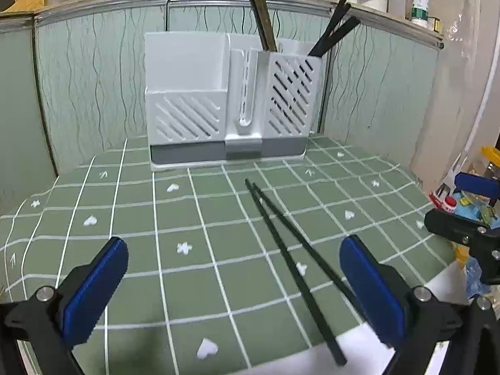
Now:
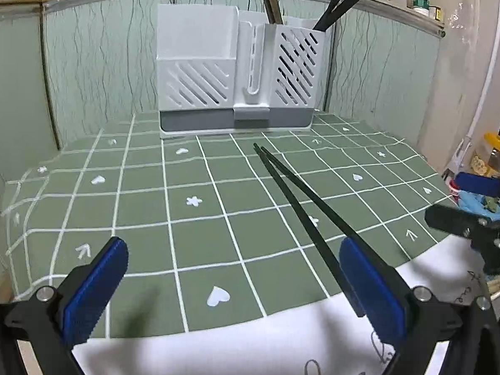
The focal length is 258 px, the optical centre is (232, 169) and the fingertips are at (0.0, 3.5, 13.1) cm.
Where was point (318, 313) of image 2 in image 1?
[300, 362]
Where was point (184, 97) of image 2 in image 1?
[174, 131]
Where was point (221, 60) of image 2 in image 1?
[212, 93]
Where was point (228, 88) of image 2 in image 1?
[219, 120]
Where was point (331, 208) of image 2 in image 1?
[319, 253]
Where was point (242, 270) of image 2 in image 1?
[230, 322]
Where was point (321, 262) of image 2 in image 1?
[306, 312]
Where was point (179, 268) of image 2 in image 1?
[170, 319]
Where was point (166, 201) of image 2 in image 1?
[157, 248]
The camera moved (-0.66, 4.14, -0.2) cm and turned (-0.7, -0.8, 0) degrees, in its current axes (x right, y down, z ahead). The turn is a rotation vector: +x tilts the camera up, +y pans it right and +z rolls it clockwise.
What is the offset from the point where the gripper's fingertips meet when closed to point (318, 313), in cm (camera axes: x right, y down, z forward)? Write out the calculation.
Match in image 1: (300, 362)
Lens distortion: too large to triangulate
Estimated depth: about 14.2 cm
Right of the camera: about 5.6 cm
Down from the camera: about 9.3 cm
Offset = (right, down, depth) - fingertips = (5.6, 9.3, 14.2) - (0.0, 3.5, 13.1) = (5.6, 5.8, 1.1) cm
Between the fingers? no
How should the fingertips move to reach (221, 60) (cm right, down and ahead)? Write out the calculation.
Match in image 1: (212, 93)
Lens distortion: too large to triangulate
Estimated depth: about 31.4 cm
Right of the camera: about -1.5 cm
Down from the camera: about -14.1 cm
Offset = (right, down, depth) - fingertips = (-1.5, -14.1, 31.4) - (0.0, 3.5, 13.1) = (-1.5, -17.6, 18.3) cm
Between the fingers? no
